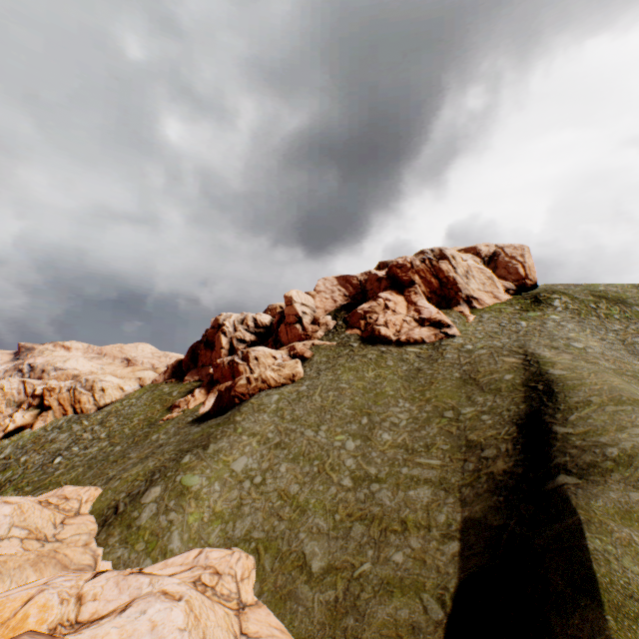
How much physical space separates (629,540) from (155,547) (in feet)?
75.0

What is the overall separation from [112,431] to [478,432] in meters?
44.8

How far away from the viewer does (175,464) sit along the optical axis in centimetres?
2580

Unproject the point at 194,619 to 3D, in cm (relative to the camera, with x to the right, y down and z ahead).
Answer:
(-474, 1136, 1209)

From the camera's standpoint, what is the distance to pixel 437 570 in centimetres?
1473

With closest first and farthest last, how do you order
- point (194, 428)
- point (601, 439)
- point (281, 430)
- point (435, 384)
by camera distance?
point (601, 439)
point (281, 430)
point (435, 384)
point (194, 428)

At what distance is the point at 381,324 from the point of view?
43.6 m

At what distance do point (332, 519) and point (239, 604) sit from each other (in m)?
6.47

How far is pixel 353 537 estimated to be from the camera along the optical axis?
1803cm

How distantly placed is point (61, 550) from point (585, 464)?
25806 millimetres

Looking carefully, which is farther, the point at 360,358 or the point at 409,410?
the point at 360,358

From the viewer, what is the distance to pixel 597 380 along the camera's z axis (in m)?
21.9

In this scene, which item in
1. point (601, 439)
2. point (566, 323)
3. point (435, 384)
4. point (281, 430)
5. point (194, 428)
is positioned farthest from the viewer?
point (566, 323)

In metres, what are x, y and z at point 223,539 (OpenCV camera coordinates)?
(-5.93, 13.54, 19.66)

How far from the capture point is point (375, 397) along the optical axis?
31.6 metres

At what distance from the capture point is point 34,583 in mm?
13164

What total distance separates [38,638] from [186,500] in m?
13.8

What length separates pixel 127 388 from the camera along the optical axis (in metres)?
57.9

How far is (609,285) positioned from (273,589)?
6070 cm

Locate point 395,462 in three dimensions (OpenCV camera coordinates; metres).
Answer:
(5.48, 10.29, 22.94)

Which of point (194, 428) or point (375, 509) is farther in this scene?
point (194, 428)

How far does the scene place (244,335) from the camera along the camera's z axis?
2285 inches
